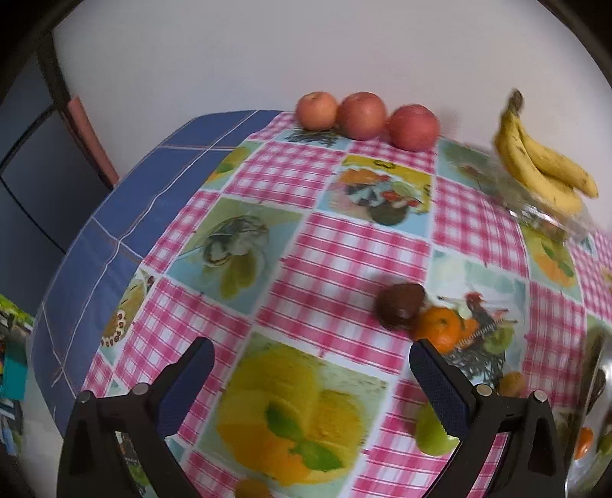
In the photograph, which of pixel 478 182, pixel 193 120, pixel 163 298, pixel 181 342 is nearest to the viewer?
pixel 181 342

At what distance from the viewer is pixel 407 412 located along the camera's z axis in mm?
136

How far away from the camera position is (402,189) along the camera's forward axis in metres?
0.24

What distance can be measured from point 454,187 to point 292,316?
244mm

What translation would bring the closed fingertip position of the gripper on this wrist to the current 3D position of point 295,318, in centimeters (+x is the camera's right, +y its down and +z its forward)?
(-1.1, 0.4, 5.2)

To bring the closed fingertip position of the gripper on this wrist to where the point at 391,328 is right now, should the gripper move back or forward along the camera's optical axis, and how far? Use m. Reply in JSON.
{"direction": "forward", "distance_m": 0.025}

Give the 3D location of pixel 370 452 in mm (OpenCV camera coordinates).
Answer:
(42, 128, 125)

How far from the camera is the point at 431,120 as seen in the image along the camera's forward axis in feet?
0.79

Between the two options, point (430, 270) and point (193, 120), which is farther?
point (193, 120)

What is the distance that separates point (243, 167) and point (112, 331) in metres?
0.26

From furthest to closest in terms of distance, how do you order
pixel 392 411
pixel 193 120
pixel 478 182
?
pixel 193 120 → pixel 478 182 → pixel 392 411

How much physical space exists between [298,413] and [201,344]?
96mm

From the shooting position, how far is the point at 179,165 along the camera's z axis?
0.33 m

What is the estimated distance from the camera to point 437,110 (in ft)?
0.91

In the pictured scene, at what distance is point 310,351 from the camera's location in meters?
0.17

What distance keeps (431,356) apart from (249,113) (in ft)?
1.69

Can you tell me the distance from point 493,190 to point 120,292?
0.50 metres

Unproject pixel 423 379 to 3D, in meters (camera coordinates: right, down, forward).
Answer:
(0.050, 0.048, 0.086)

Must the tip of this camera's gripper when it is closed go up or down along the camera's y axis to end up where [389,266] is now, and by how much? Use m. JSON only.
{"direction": "up", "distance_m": 0.038}

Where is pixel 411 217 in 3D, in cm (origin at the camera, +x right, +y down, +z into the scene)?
(10.2, -5.2, 21.6)

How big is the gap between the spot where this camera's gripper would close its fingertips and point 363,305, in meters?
0.07

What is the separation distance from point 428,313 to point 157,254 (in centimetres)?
27.9

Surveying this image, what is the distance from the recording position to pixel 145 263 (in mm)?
228

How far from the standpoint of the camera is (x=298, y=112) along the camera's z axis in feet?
1.00

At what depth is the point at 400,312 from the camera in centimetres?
15.0

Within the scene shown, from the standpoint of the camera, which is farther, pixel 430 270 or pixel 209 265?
pixel 209 265

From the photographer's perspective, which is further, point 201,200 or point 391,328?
point 201,200
